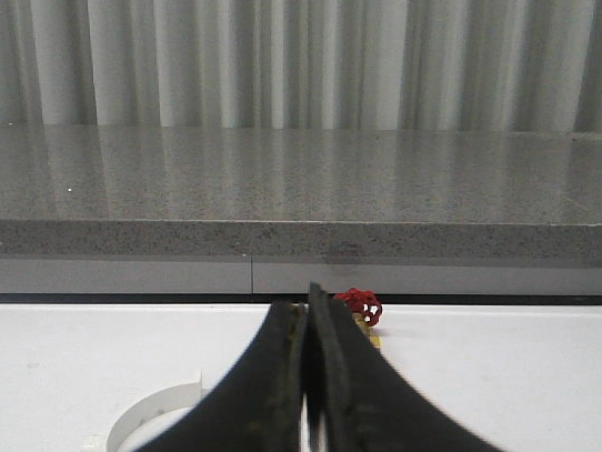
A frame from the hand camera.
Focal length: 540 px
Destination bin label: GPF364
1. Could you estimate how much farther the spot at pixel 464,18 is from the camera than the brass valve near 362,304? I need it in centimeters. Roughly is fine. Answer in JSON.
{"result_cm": 51}
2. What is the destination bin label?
The destination bin label is GPF364.
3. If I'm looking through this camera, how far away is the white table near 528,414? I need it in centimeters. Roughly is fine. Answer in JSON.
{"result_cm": 43}
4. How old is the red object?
The photo doesn't show how old the red object is.
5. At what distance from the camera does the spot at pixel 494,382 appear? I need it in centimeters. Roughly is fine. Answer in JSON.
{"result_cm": 47}
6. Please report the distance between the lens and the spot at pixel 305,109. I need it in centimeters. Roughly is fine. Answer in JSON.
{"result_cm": 111}
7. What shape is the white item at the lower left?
The part in view is curved, like part of a ring.
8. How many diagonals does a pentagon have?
Five diagonals
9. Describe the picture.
A dark gripper reaches over a white surface with a small red and yellow object and a curved white item, in front of a speckled grey slab and a ridged grey backdrop.
